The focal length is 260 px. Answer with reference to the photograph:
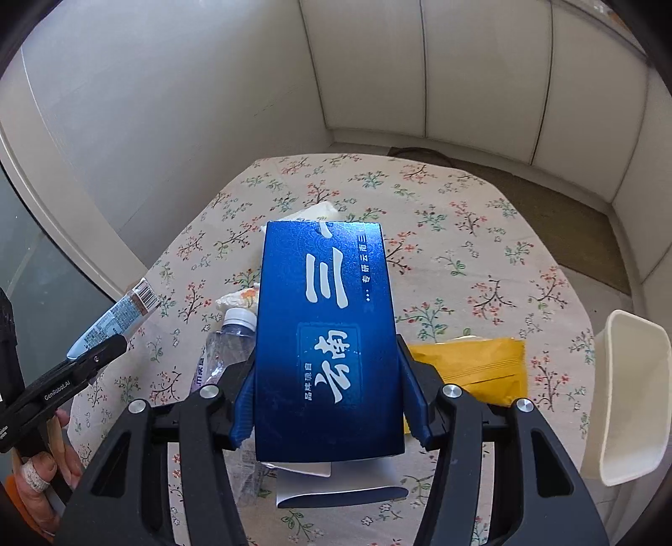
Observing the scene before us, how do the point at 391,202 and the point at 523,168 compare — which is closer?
the point at 391,202

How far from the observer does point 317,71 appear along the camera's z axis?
0.722 metres

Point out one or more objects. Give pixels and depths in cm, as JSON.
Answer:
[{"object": "paper cup", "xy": [313, 211], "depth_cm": 27.7}, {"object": "yellow packet", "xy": [475, 366], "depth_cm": 17.8}, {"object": "round table", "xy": [483, 235], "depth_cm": 27.4}, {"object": "plastic bottle", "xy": [225, 357], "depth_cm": 19.6}, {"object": "blue box", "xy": [326, 336], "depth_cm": 9.8}]

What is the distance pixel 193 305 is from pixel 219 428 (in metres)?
0.261

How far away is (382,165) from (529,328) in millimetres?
302

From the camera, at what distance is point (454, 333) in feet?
0.716

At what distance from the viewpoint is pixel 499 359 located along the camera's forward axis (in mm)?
177

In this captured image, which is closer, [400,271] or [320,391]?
[320,391]

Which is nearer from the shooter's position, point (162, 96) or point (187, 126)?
point (162, 96)

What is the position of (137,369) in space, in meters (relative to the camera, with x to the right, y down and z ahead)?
(-0.241, 0.115, 0.244)

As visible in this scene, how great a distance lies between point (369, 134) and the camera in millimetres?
904

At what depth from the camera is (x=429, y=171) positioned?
13.83 inches

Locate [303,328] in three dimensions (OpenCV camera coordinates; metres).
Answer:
(-0.011, 0.019, 0.099)

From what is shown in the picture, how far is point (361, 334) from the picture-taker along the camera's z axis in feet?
0.329

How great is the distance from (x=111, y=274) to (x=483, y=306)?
19.57 inches

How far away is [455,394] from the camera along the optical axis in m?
0.072

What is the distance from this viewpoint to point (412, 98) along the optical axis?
26.79 inches

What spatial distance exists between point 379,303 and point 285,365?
0.045 metres
